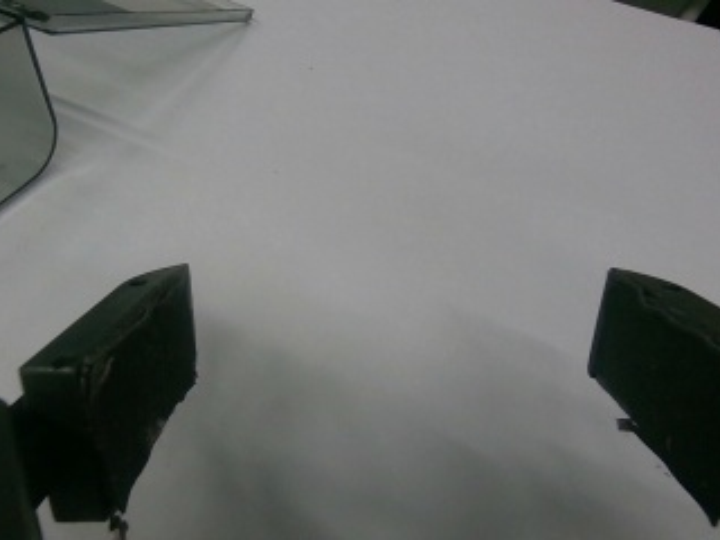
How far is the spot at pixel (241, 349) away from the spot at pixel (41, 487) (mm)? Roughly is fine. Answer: Approximately 69 millimeters
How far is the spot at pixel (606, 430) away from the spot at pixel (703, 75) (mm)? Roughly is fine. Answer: Approximately 263 millimeters
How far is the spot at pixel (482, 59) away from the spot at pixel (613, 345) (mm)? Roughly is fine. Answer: Approximately 209 millimeters
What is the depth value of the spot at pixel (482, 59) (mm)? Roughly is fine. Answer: Approximately 257 millimeters
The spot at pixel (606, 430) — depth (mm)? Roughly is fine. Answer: Approximately 135 millimeters
